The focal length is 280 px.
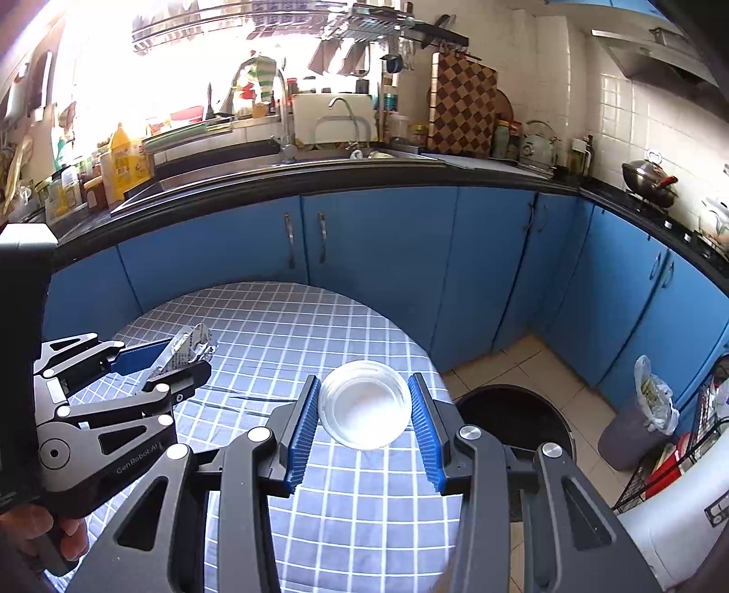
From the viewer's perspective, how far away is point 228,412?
0.277m

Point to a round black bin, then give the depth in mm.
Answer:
(515, 420), 406 mm

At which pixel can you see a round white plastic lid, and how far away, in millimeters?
[365,404], 123 millimeters

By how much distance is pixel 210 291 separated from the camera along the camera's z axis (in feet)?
1.536

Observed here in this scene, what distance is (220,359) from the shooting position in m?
0.340

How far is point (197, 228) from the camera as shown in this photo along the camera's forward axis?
0.421 meters

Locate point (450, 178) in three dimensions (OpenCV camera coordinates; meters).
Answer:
(0.202, -0.308, 0.582)

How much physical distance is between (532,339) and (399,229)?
1.059m

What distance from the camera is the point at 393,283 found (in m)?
0.686

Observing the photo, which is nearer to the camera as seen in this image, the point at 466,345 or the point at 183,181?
the point at 183,181

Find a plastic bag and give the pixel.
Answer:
[658, 406]

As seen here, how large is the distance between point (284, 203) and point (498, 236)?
2.026 ft

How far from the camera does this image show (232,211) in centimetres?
43.6

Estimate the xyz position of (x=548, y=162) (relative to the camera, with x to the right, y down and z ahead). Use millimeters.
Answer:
(861, -690, 963)

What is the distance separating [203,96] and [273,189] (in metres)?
0.675

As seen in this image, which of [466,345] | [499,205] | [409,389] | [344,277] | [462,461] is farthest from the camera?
[466,345]

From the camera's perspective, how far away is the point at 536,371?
42.49 inches

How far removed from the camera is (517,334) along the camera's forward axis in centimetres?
116.8

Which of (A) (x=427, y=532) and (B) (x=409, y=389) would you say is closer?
(B) (x=409, y=389)

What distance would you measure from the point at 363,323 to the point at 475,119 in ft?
3.367
